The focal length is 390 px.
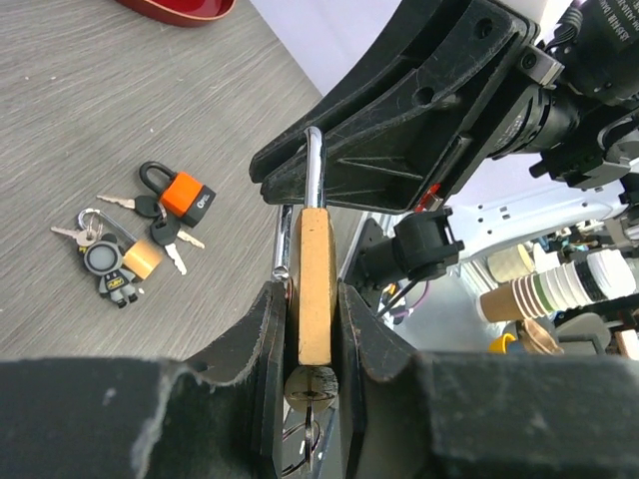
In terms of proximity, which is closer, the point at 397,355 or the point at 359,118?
the point at 397,355

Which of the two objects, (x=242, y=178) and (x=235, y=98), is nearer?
(x=242, y=178)

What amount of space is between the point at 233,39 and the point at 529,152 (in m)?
0.48

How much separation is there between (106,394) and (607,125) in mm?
299

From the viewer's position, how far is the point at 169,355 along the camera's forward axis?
1.079 ft

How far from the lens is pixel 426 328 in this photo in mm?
678

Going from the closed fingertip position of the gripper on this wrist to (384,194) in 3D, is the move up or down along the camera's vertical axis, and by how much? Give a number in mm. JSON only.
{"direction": "up", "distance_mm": 43}

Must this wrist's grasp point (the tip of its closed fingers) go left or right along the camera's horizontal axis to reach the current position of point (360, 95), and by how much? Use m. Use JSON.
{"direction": "right", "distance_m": 0.022}

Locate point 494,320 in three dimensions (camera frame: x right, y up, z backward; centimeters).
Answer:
(38.4, -17.4, -85.8)

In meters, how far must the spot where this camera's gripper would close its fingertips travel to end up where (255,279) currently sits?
0.29

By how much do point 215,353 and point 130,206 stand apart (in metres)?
0.32

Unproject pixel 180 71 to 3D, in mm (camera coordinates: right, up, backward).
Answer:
(-167, 203, -463)

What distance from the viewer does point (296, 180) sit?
0.17 metres

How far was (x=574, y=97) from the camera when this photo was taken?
0.23 m

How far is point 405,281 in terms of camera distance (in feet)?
2.10

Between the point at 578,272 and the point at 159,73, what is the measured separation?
775 mm

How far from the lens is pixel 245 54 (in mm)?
577

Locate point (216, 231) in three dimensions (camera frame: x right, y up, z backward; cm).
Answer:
(-11.1, 1.1, -41.6)

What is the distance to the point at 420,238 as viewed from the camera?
0.50 metres

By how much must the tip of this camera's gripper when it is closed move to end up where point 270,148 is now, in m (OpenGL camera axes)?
(-0.020, 0.061, -0.029)

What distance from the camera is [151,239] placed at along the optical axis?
356mm

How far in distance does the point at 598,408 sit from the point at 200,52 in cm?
56.7

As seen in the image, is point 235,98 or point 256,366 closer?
point 256,366

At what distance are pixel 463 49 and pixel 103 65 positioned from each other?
0.37 m

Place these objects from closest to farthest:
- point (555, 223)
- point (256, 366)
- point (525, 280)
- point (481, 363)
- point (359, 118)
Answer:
1. point (481, 363)
2. point (256, 366)
3. point (359, 118)
4. point (555, 223)
5. point (525, 280)

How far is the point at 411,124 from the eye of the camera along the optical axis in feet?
0.60

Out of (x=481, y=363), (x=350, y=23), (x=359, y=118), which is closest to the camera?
(x=481, y=363)
